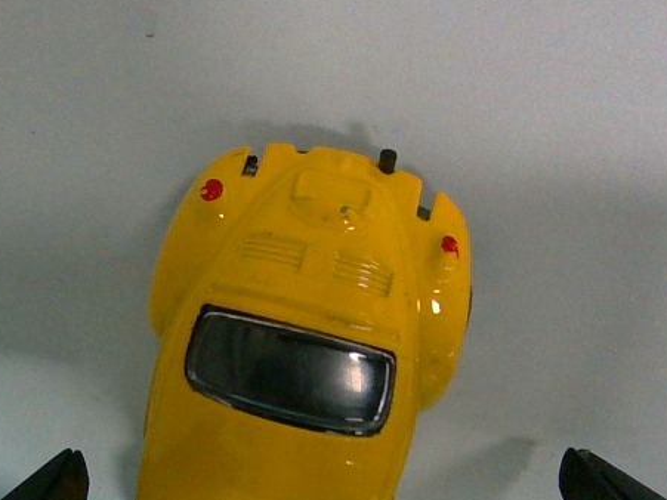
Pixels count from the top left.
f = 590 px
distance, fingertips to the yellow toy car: 3.0 cm
